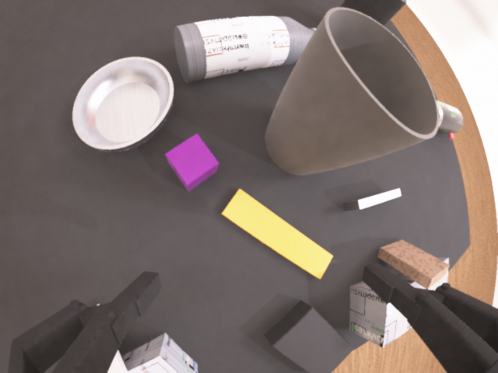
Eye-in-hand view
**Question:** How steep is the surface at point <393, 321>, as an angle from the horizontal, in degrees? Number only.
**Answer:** 0

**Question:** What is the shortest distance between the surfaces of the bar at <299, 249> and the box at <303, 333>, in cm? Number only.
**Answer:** 2.4

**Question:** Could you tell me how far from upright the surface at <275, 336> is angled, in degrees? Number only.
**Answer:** 1

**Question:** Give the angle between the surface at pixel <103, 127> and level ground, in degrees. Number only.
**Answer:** 0

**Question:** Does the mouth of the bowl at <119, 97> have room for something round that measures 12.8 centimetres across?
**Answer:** no

